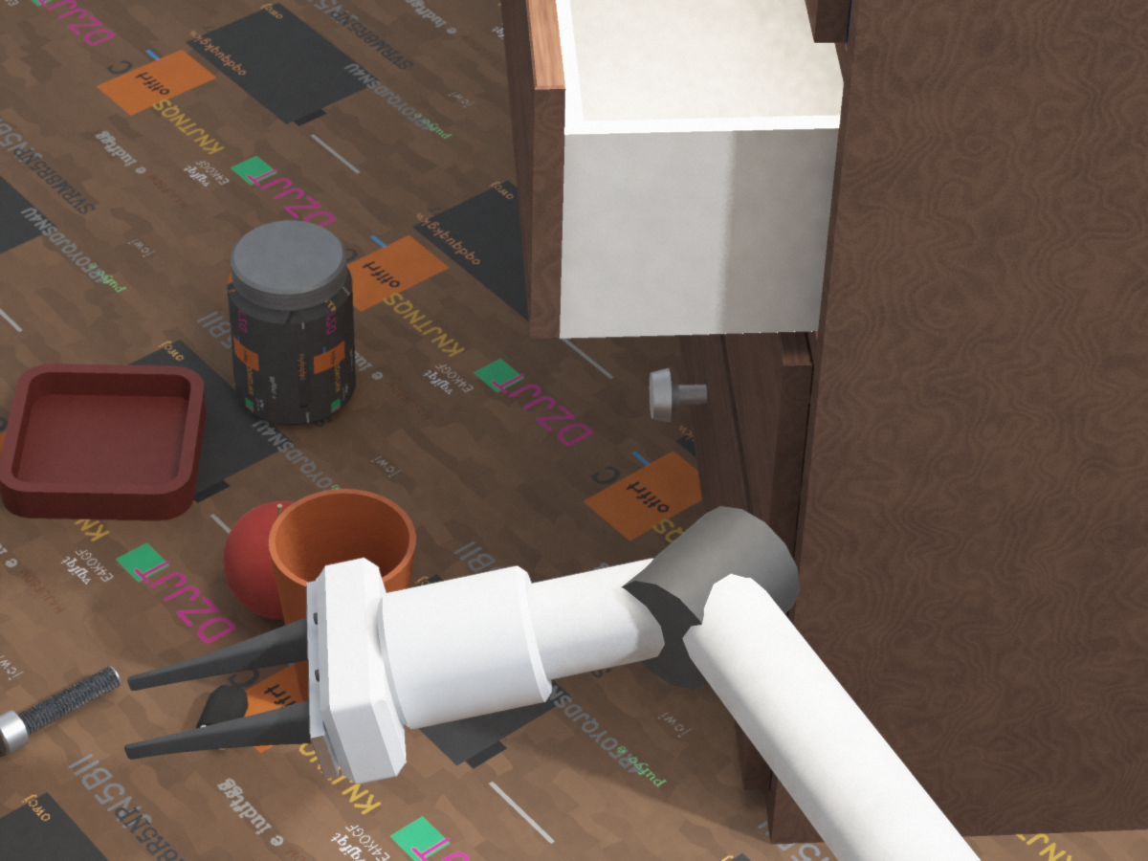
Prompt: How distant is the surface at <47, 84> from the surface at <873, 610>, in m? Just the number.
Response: 0.76

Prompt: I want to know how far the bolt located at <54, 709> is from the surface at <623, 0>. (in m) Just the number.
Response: 0.44

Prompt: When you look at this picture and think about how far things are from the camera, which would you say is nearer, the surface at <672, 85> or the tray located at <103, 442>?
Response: surface at <672, 85>

